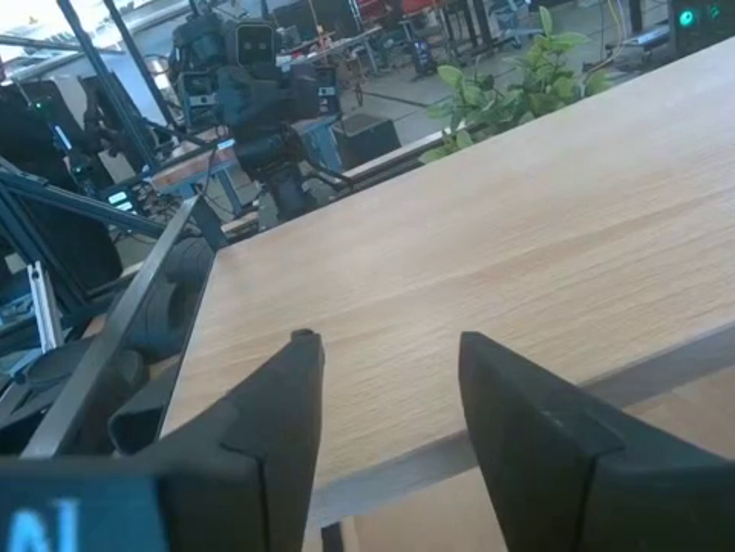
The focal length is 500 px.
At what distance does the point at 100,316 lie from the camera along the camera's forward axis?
0.742 m

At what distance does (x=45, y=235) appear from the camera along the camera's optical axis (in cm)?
71.3

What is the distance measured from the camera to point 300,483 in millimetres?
79

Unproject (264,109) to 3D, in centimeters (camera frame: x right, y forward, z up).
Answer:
(-11.6, 55.1, 18.6)

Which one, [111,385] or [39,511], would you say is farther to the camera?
[111,385]

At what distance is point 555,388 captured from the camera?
0.078 m

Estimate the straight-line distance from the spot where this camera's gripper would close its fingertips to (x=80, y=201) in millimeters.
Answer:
722

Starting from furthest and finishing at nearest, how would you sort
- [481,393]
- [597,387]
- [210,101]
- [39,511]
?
[210,101], [597,387], [481,393], [39,511]

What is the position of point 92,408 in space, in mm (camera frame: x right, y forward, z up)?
(-227, 401, -110)

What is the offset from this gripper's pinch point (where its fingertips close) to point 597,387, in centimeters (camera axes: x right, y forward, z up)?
(5.5, 2.6, -1.1)

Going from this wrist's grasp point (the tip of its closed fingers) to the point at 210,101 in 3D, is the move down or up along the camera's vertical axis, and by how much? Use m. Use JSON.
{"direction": "up", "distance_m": 0.208}

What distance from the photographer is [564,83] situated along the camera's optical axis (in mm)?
421

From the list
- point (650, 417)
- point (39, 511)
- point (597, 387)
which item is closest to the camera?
point (39, 511)

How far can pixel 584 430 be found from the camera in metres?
0.065

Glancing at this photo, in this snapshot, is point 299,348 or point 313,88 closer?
point 299,348

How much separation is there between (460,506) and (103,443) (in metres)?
0.296

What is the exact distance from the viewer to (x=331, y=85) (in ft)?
1.959

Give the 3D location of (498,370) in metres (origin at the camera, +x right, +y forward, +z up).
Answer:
(0.022, 0.085, -0.016)

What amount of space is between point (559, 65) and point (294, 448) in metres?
0.448

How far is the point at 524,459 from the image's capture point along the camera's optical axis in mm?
77

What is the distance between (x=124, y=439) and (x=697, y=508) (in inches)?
14.67

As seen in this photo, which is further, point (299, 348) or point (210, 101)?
point (210, 101)

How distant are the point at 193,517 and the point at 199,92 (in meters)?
0.563

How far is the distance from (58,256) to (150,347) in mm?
334

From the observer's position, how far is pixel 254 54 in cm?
55.9

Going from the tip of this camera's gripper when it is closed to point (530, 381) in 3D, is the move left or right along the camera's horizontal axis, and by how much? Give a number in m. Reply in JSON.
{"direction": "right", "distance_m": 0.019}

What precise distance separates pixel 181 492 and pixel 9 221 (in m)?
0.813
